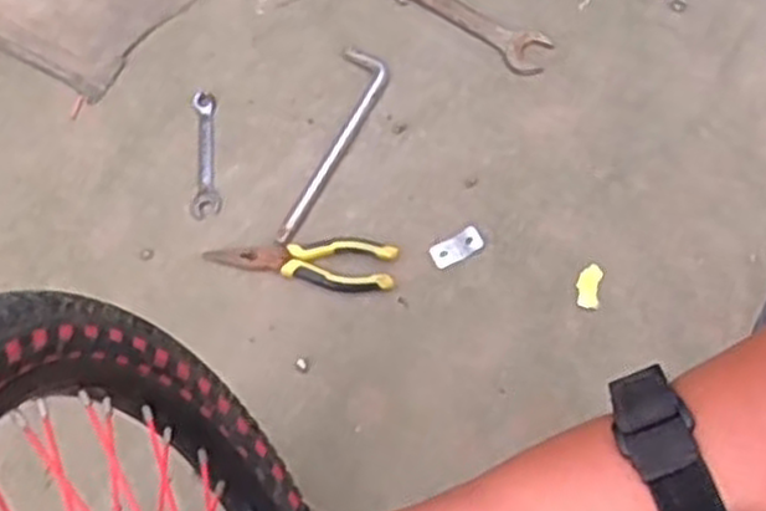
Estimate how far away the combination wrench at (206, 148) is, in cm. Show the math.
Edge pixels: (206, 92), (206, 218)
Physical span across the line of sight ≈ 13.6 cm
Span in the image = 218 - 92 = 126 px
Focal length ≈ 880 px
Depth = focal length × physical span / span in the image = 880 × 13.6 / 126 = 95.0 cm
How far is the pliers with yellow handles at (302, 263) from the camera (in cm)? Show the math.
Edge pixels: (204, 257), (399, 257)
Physical span across the line of sight ≈ 19.2 cm
Span in the image = 399 - 204 = 195 px
Depth = focal length × physical span / span in the image = 880 × 19.2 / 195 = 86.6 cm
